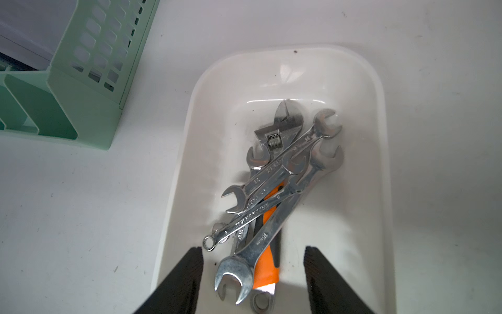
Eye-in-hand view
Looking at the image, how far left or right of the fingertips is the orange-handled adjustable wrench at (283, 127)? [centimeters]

3.5 cm right

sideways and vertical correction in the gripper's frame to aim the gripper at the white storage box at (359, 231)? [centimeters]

9.9 cm right, 4.3 cm down

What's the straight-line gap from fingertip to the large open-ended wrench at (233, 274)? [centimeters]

8.8 cm

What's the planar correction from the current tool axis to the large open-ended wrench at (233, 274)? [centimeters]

1.7 cm left, 7.7 cm down

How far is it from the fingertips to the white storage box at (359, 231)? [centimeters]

12.2 cm

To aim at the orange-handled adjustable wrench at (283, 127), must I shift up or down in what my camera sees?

up

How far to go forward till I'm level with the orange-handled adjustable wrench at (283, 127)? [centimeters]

12.9 cm

